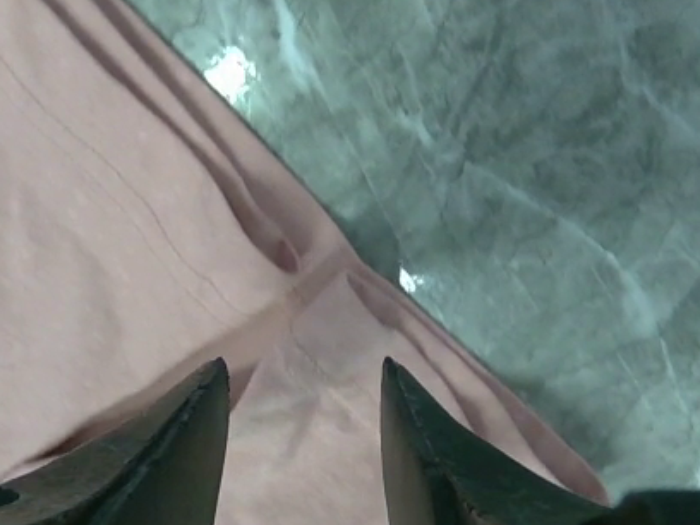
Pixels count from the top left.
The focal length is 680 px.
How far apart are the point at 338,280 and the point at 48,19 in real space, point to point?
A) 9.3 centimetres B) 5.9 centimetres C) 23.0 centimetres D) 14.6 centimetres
A) 9.3 centimetres
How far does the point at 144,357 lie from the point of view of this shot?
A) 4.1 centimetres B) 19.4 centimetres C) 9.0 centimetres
B) 19.4 centimetres
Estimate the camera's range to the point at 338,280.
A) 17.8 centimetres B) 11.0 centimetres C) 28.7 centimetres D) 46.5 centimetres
A) 17.8 centimetres
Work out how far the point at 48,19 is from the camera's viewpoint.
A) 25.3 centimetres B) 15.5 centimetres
B) 15.5 centimetres
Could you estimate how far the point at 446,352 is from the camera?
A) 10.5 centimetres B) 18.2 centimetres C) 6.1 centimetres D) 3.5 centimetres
B) 18.2 centimetres
